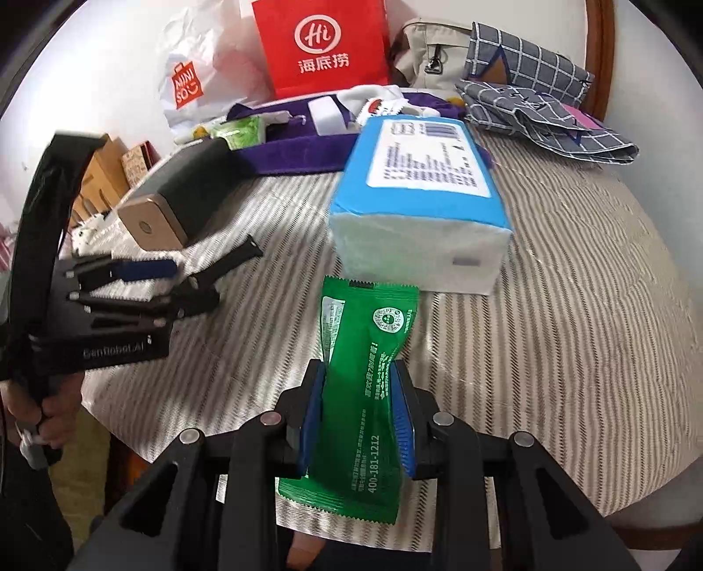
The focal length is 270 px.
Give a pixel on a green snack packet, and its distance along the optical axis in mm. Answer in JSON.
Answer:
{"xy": [368, 351], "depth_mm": 129}

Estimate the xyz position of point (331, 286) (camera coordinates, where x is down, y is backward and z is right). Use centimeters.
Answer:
(-0.7, -15.4, -1.5)

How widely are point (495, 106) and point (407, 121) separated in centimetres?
17.0

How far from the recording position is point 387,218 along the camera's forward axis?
0.119 m

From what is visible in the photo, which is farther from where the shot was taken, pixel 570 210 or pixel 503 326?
pixel 570 210

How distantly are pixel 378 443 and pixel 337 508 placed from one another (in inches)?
1.34

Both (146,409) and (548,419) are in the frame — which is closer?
(548,419)

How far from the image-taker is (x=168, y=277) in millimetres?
194

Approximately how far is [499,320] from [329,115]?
0.800 feet

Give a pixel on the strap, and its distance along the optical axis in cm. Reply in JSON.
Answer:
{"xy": [232, 259], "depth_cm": 19.8}

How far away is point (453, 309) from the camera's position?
154 millimetres

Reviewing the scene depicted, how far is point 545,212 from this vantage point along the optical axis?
20.1cm

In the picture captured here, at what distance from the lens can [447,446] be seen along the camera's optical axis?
0.215ft

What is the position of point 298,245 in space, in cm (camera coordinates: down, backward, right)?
(-4.0, -19.8, -4.4)

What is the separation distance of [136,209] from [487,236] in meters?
0.276

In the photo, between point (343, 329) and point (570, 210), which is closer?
point (343, 329)

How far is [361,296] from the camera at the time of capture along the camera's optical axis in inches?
5.90

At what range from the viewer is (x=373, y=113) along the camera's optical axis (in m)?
0.258

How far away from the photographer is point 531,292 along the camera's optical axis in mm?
154

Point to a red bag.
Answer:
(320, 48)

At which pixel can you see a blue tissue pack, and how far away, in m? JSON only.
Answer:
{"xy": [417, 175], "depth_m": 0.131}
